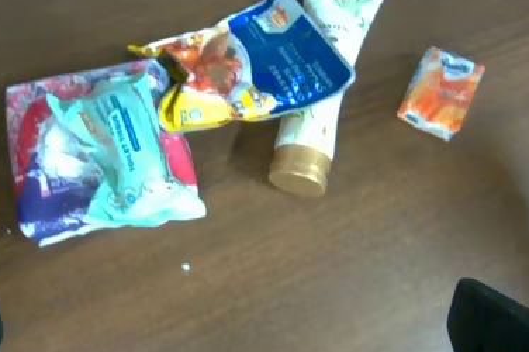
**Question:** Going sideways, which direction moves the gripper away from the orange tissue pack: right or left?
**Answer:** left

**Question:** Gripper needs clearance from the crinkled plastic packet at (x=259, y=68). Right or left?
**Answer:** left

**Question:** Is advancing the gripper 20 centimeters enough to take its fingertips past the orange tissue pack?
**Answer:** No.

